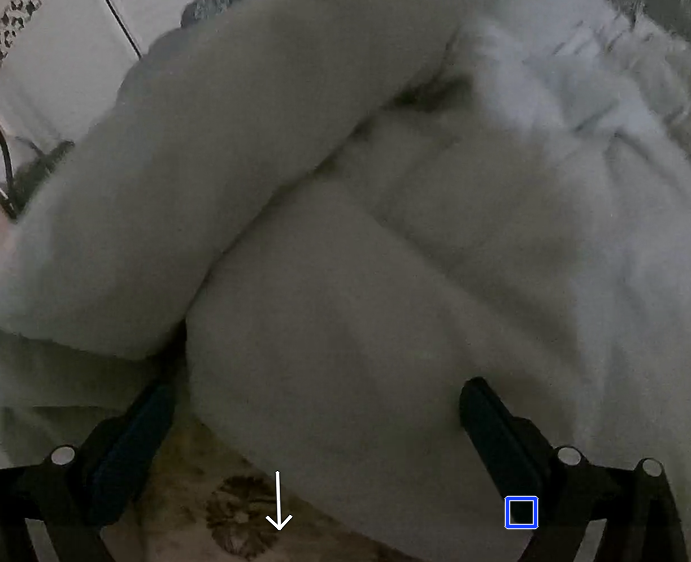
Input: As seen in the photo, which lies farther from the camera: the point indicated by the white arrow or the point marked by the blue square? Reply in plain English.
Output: The point indicated by the white arrow, by depth.
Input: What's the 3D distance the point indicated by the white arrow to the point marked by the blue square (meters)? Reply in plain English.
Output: approx 0.099 m
